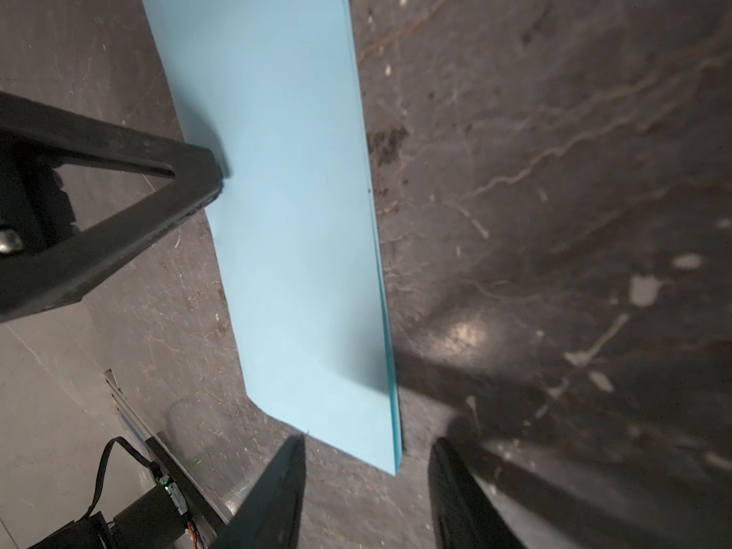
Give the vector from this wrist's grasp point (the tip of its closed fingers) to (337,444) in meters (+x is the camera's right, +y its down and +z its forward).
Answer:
(-0.012, 0.019, 0.041)

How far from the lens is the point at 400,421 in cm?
10.7

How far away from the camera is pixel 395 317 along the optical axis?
0.095m

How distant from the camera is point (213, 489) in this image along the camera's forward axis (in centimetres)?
30.3

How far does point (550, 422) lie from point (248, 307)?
127 mm

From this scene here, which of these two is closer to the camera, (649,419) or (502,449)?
(649,419)

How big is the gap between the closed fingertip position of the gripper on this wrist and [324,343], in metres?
0.039

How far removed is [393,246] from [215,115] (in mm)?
89

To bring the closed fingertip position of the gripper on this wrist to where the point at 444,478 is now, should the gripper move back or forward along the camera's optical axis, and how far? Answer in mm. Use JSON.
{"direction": "back", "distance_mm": 20}

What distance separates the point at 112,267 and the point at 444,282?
0.372 ft

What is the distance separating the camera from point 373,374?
0.353 ft

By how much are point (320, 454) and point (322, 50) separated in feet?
0.505

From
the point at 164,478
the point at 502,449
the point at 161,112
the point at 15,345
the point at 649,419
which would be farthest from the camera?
the point at 15,345

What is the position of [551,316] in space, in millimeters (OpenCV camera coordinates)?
(41, 9, 67)

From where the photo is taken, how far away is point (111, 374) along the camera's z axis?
535mm

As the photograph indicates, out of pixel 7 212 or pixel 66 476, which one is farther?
pixel 66 476

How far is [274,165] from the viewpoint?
0.108 metres

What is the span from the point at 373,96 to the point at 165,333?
9.90 inches

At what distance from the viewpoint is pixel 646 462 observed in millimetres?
64

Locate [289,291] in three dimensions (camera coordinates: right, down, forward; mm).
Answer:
(-31, 7, 124)

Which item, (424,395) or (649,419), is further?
(424,395)

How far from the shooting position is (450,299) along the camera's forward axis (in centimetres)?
8.2

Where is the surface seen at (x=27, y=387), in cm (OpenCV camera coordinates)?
(-53.9, 16.8, 49.1)

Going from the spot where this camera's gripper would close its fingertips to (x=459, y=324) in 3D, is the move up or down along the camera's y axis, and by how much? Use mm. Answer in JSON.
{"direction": "up", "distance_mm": 38}

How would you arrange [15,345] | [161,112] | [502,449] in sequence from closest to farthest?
[502,449] → [161,112] → [15,345]

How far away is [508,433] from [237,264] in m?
0.123

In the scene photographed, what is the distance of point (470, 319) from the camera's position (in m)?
0.080
